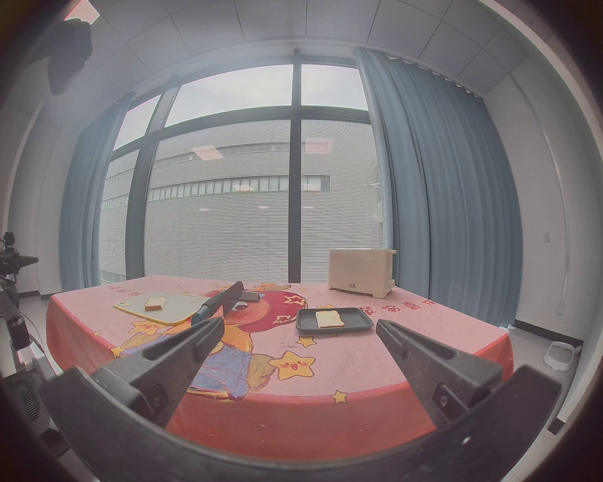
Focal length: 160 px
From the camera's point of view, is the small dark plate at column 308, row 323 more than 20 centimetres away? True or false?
True.
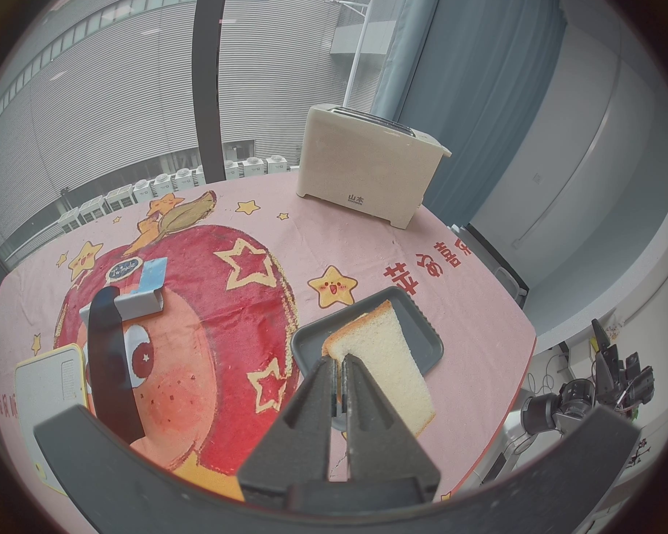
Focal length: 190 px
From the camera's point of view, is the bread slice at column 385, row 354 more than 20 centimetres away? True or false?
False.
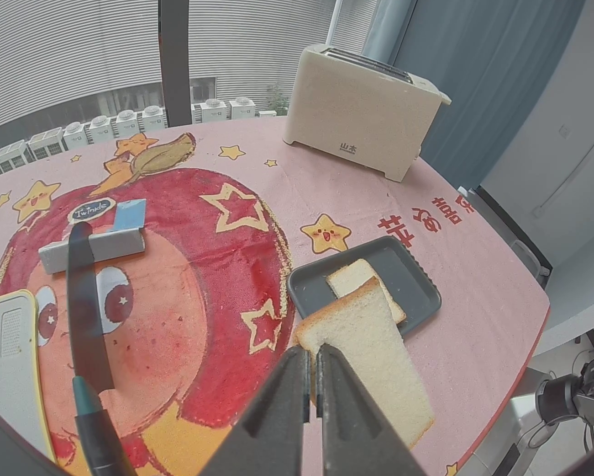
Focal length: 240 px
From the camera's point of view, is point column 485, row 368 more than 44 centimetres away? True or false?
False.
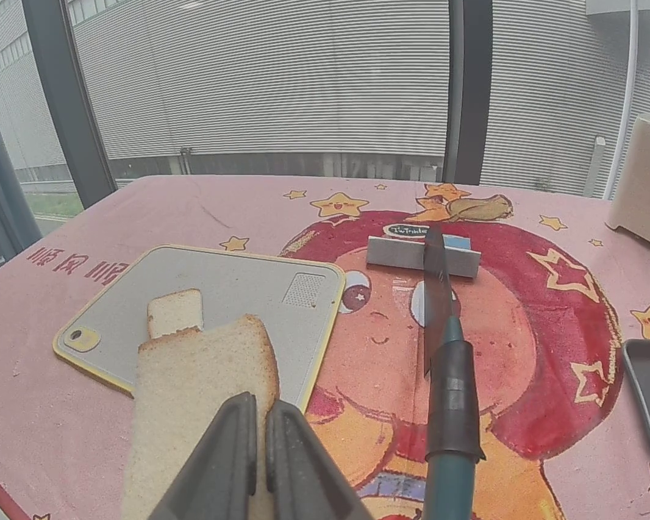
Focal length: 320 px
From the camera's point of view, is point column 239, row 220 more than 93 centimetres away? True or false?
False.
